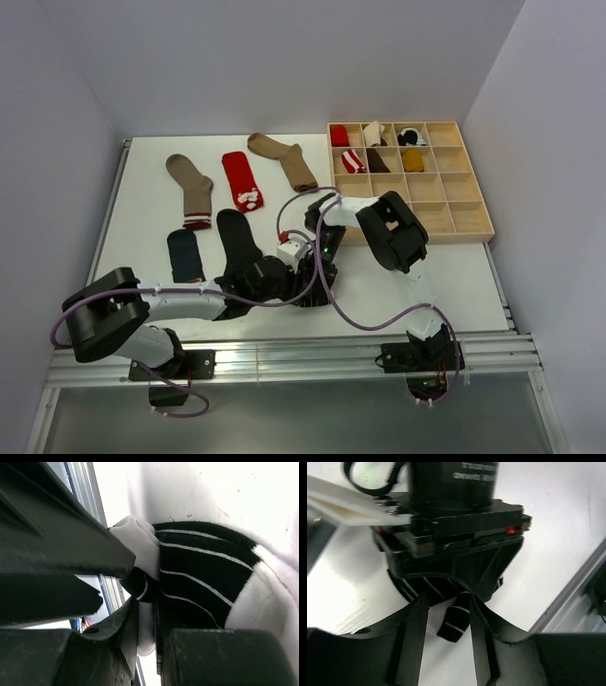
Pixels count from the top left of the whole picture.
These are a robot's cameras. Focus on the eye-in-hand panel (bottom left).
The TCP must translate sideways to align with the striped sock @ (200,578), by three centimetres right.
